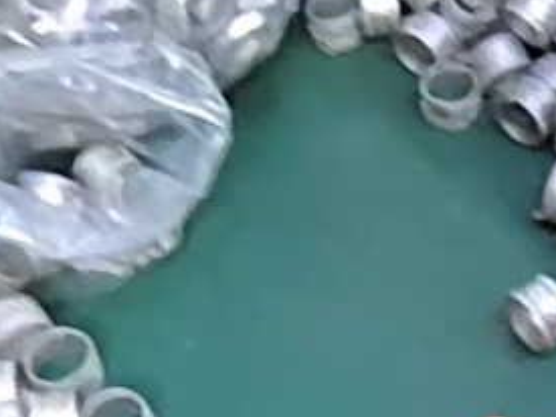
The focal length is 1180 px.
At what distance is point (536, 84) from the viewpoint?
528 millimetres

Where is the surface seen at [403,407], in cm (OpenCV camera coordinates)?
(5.0, 8.0, 47.2)

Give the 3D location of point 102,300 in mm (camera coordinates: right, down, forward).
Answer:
(-73, 39, 509)

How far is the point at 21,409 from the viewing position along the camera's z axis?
1.493 feet

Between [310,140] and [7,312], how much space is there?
158mm

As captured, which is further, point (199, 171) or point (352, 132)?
point (352, 132)

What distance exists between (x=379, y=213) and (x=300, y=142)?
0.181 ft

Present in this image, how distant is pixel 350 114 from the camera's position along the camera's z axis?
560 mm

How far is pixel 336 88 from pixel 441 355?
15.3cm

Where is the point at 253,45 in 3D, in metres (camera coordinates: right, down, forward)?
(-0.010, -0.069, 0.515)

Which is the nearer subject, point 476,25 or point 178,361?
point 178,361

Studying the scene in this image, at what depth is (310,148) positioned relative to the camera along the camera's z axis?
55.1cm

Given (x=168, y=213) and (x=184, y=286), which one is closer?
(x=168, y=213)

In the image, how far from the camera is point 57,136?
52.1 cm

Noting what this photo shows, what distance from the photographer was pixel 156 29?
1.579 ft

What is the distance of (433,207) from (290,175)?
0.068 meters

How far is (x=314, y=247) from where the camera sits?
0.517m

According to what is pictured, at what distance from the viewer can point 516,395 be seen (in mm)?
464

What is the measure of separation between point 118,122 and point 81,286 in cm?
7.2

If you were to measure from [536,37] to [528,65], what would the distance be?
0.013 metres

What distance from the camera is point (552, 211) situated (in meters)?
0.490
